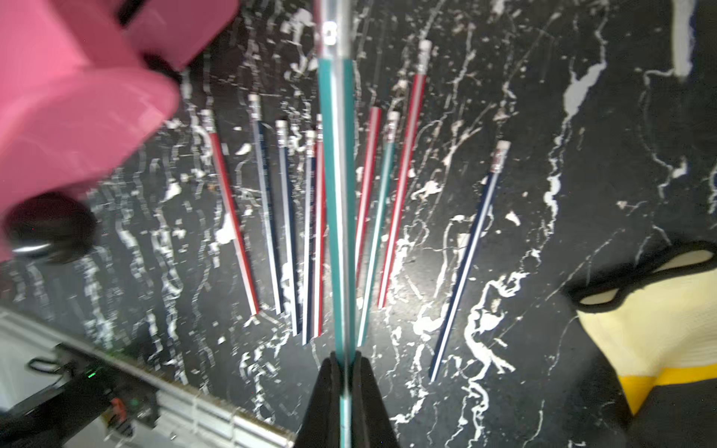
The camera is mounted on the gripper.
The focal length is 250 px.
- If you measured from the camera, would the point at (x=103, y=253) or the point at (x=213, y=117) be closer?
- the point at (x=213, y=117)
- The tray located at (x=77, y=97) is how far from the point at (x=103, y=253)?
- 34.5 cm
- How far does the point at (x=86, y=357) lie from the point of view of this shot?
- 37.7 cm
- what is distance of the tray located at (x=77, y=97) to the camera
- 7.3 cm
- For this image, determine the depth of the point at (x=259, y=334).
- 27.4 cm
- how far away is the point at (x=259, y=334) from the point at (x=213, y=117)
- 20.8 cm
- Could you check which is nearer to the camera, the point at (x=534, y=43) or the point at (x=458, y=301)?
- the point at (x=534, y=43)
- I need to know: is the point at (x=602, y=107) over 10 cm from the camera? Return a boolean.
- true
